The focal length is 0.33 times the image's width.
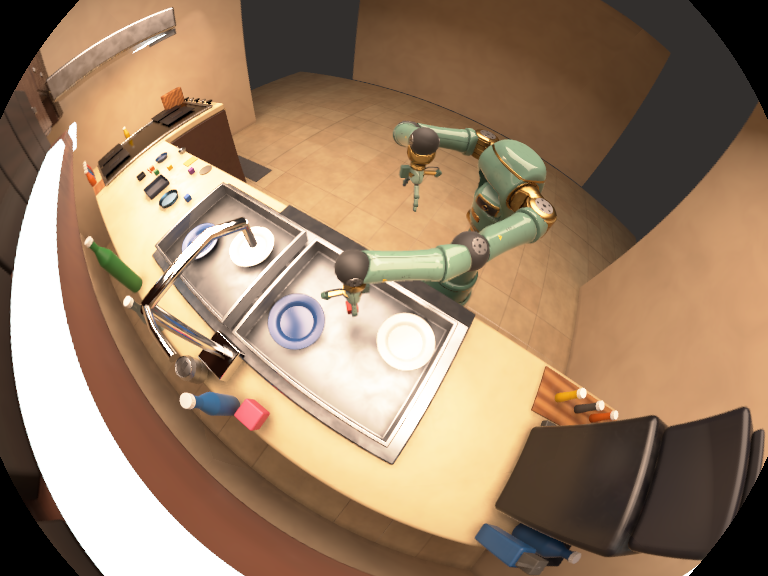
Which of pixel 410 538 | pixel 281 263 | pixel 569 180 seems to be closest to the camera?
pixel 281 263

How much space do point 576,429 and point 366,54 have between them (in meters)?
5.459

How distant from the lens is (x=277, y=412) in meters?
0.552

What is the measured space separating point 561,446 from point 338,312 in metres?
0.695

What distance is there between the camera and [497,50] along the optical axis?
7.341ft

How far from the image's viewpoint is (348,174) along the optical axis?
2.305 metres

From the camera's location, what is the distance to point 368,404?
1.924 feet

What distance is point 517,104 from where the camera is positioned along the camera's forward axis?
2.786 metres

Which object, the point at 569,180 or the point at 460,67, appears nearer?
the point at 460,67

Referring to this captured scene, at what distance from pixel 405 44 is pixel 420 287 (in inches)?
178.56

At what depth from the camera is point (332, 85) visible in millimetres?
3540

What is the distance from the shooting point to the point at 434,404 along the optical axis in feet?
2.010

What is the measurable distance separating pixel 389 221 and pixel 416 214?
26.8 cm

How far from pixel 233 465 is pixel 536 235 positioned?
172.9 cm

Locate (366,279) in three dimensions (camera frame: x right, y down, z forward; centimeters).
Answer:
(-3.0, -1.5, 43.7)

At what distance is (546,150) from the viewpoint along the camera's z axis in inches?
121.34

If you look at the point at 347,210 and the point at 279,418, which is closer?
the point at 279,418

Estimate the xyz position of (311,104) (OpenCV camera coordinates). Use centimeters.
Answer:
(-111.3, -281.8, 305.8)

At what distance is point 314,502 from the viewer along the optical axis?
1085 mm

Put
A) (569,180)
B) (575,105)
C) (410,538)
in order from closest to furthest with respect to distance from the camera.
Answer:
(410,538) < (575,105) < (569,180)

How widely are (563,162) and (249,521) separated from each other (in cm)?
472.4

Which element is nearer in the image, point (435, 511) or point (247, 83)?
point (435, 511)

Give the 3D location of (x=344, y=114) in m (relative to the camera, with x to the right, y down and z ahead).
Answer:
(-0.555, -2.437, 2.942)
